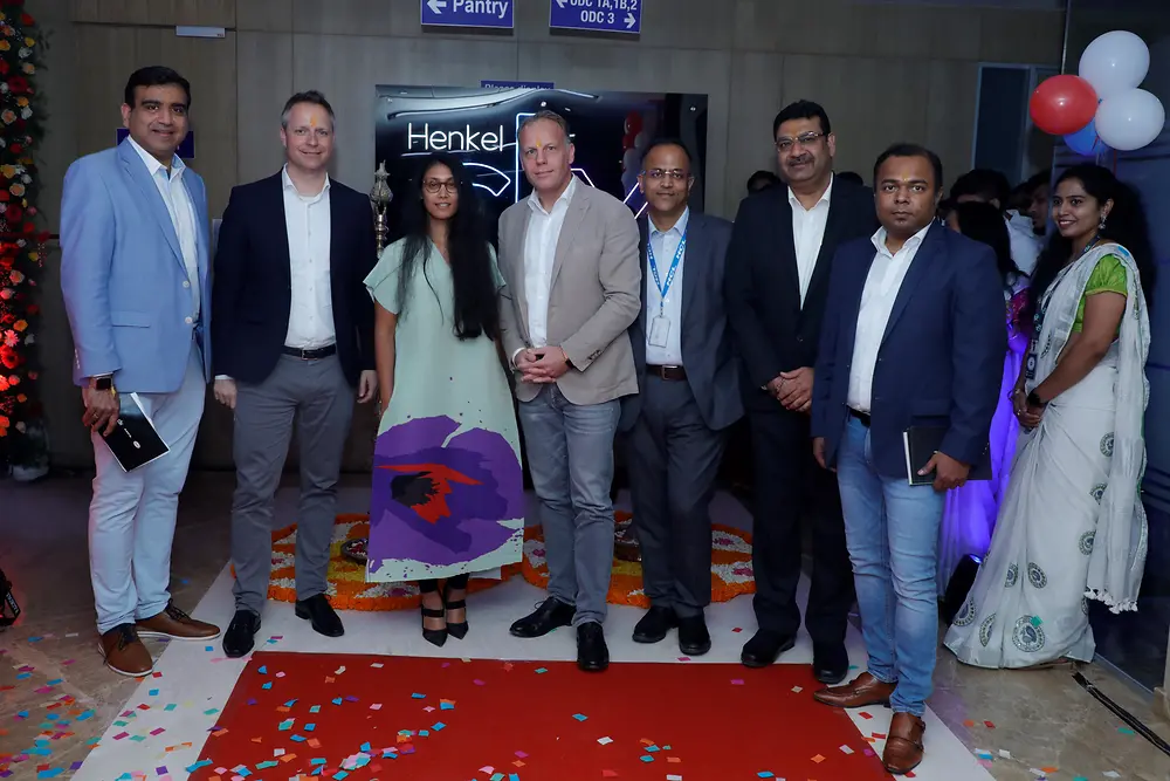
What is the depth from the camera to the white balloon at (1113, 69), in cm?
339.8
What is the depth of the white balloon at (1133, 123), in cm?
331.8
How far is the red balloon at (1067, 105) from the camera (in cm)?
353.5
